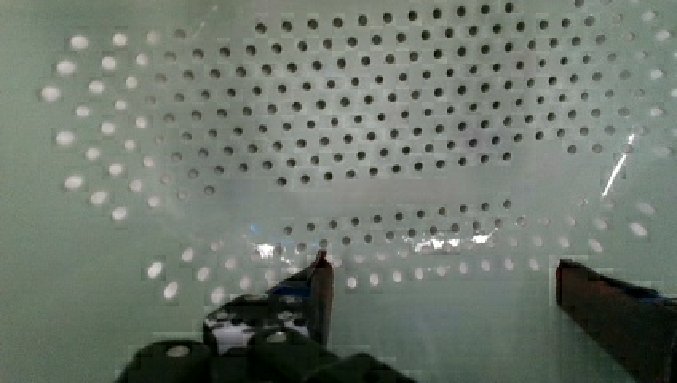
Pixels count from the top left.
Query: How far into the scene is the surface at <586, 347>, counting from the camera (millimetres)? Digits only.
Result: 181
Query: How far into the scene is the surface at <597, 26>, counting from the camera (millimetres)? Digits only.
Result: 166
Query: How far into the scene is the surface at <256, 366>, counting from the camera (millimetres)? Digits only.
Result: 101
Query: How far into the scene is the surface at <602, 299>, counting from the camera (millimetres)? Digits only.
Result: 143
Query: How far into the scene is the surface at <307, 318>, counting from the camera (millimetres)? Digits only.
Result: 115
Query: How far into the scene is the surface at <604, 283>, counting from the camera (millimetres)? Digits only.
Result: 144
